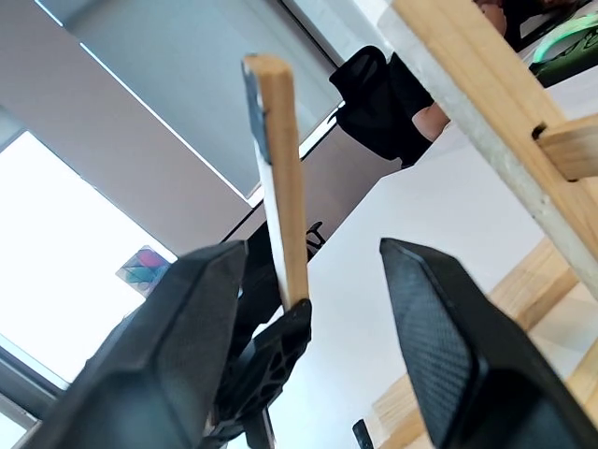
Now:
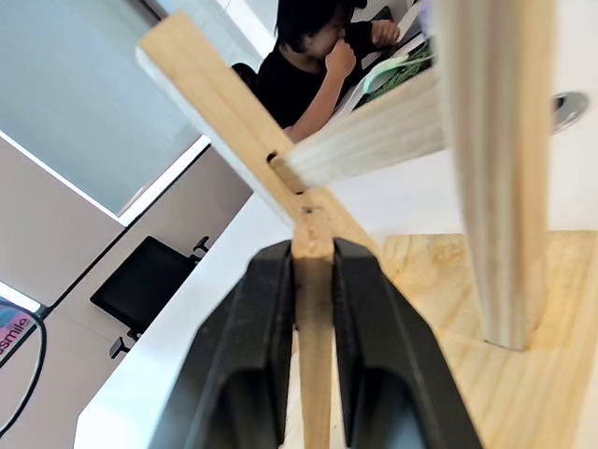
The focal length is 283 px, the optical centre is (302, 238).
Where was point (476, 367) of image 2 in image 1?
out of view
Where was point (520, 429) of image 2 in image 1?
out of view
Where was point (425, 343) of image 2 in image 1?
on the gripper
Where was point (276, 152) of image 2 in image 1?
[545, 125]
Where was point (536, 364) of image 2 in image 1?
out of view
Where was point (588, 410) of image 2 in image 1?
out of view
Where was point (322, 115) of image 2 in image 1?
hidden
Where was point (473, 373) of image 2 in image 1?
out of view
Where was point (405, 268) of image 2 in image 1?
out of view
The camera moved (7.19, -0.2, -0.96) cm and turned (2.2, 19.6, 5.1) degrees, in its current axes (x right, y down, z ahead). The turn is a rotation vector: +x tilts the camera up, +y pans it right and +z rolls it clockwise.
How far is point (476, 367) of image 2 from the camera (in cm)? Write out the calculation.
Same point in image 1: out of view, so can't triangulate
Depth by eye: about 13.0 cm
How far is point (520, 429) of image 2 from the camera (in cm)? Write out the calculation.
Same point in image 1: out of view, so can't triangulate
Depth by eye: about 10.6 cm
